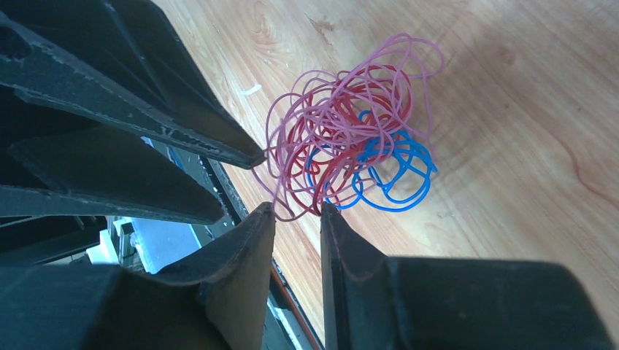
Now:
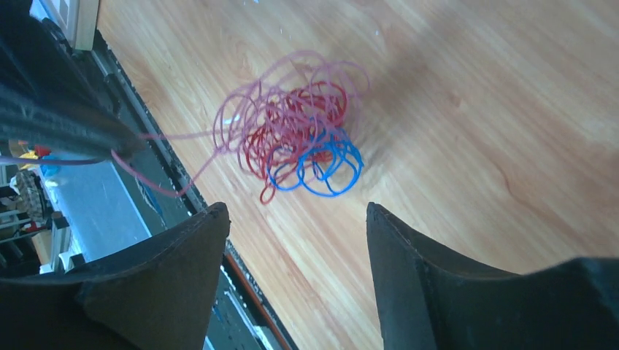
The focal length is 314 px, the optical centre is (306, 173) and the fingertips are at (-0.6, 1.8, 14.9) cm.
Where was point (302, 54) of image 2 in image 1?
[323, 11]
